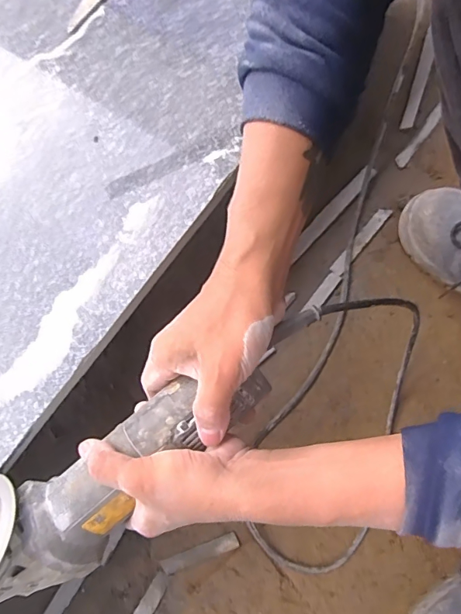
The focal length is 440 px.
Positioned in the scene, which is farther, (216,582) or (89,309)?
(216,582)

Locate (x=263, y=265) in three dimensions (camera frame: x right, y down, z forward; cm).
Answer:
(2.2, -2.4, 28.7)

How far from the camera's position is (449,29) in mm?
280

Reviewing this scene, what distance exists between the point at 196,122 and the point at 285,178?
0.613 feet

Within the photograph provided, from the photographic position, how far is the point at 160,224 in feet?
1.336

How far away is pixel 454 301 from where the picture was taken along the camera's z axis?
1.884 ft

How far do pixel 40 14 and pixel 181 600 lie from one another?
62.3cm

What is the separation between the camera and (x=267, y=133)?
0.944 ft

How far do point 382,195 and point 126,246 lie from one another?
39.7 cm

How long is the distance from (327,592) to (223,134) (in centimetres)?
49.3

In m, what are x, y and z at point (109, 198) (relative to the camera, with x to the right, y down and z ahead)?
(-0.102, -0.089, 0.421)

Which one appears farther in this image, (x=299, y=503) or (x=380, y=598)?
(x=380, y=598)

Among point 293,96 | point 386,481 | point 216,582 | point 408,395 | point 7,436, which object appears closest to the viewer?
point 386,481

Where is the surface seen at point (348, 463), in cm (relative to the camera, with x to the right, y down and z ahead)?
(7.9, 10.4, 27.6)

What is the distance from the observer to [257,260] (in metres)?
0.286

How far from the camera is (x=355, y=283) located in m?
0.590

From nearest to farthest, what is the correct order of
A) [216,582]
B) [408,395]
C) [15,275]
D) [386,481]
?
[386,481] → [15,275] → [216,582] → [408,395]

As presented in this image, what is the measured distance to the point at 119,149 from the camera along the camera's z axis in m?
0.439

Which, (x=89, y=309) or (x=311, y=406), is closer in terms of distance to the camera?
(x=89, y=309)

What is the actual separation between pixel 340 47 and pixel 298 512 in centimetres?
27.9

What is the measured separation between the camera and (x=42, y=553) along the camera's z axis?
0.297m

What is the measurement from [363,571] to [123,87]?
22.05 inches

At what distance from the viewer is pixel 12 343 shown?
376 mm
